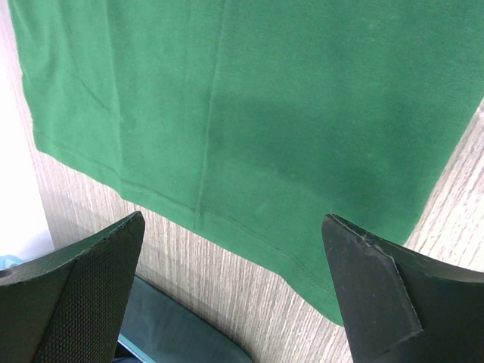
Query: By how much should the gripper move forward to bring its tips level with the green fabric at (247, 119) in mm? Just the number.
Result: 68
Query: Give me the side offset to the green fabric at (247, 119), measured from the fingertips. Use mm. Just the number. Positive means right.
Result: +7
